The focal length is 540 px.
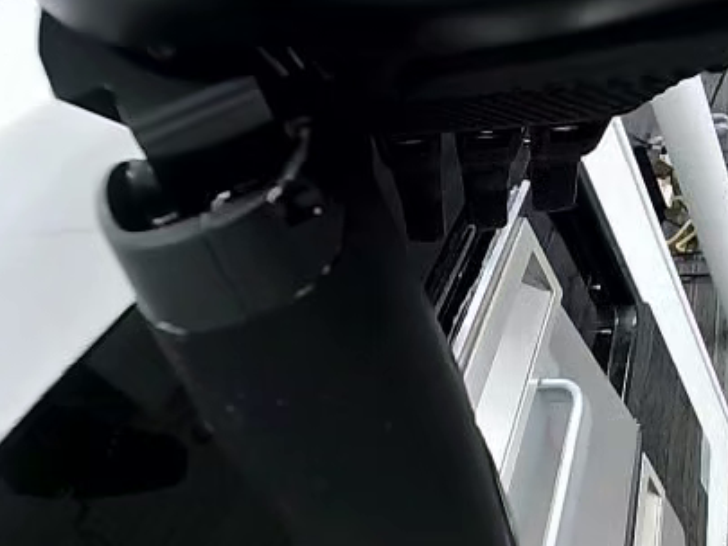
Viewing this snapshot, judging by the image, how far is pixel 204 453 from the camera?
0.159 metres

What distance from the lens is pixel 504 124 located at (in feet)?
0.218

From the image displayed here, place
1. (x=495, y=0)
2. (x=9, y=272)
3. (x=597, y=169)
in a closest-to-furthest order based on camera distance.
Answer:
(x=495, y=0) → (x=9, y=272) → (x=597, y=169)

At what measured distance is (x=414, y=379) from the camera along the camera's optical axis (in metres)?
0.072

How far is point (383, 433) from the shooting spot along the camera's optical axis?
0.073 metres

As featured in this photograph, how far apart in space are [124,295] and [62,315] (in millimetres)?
16

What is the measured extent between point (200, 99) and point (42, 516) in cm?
11.9

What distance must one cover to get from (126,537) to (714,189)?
29.57 inches

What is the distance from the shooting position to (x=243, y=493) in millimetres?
166

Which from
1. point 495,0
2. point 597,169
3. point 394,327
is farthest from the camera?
point 597,169

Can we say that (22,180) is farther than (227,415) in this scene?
Yes

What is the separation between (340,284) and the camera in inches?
2.51

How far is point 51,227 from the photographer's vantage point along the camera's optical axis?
143 millimetres

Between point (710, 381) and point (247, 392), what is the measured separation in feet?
2.363

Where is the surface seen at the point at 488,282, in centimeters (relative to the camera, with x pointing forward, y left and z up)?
(31.1, -7.3, -0.5)

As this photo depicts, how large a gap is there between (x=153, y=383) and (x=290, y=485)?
91 mm

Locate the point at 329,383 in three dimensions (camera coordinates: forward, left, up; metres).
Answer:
(0.068, 0.004, -0.014)

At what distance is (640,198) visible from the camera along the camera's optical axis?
0.531 meters

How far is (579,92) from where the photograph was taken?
5.8 cm

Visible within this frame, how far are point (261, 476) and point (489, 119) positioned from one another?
0.055m

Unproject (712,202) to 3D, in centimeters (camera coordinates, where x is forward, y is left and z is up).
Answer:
(67.5, -45.5, 9.3)

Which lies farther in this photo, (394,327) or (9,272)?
(9,272)

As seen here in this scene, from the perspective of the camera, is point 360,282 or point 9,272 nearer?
point 360,282
